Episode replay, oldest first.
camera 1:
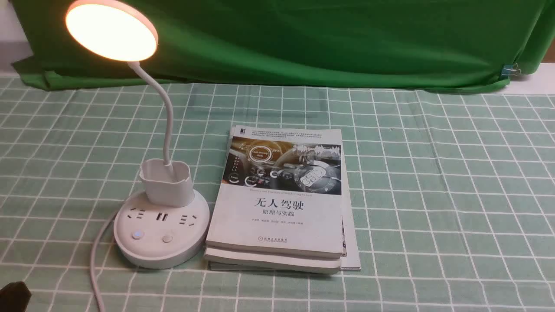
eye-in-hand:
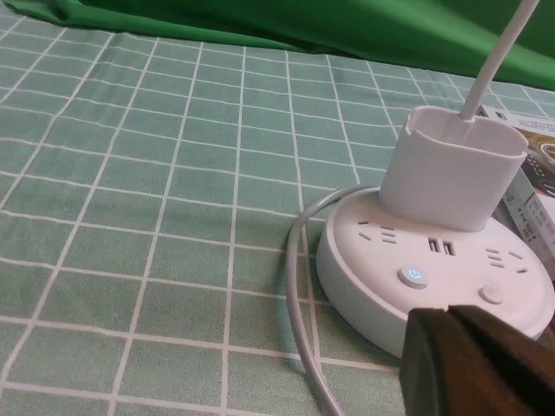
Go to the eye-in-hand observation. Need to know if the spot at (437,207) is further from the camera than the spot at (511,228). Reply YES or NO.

NO

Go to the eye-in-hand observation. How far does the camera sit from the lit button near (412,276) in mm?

287 millimeters

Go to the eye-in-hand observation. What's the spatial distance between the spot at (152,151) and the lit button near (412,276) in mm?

223 millimeters

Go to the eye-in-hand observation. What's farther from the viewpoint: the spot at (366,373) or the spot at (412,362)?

the spot at (366,373)

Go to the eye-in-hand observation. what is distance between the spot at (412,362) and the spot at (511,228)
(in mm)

311 millimeters

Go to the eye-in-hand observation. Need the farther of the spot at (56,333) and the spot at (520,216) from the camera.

the spot at (520,216)

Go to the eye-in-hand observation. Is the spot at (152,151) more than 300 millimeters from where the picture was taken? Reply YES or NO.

YES

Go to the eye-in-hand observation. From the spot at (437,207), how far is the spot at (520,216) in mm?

92 millimeters

